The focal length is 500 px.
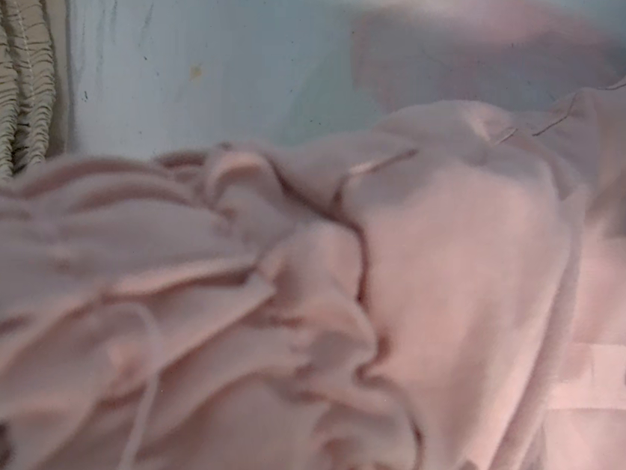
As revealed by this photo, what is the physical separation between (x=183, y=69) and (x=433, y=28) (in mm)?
120

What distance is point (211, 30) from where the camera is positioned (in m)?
0.240

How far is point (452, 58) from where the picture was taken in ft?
0.868

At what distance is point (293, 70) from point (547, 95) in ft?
0.419

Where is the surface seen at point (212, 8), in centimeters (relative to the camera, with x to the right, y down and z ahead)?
(-4.7, -9.2, 24.1)

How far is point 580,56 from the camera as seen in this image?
27.9cm

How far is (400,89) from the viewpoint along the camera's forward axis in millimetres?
258

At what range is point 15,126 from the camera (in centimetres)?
20.7

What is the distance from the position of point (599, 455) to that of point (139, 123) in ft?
0.811

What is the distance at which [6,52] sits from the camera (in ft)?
0.702

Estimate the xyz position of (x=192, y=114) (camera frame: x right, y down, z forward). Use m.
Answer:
(-0.056, -0.049, 0.235)

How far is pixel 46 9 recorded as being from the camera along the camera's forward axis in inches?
8.89

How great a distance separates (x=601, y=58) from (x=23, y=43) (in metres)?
0.273

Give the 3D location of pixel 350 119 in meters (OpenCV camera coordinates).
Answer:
(0.016, -0.048, 0.251)

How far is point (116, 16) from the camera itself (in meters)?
0.232

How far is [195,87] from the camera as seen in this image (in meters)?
0.236
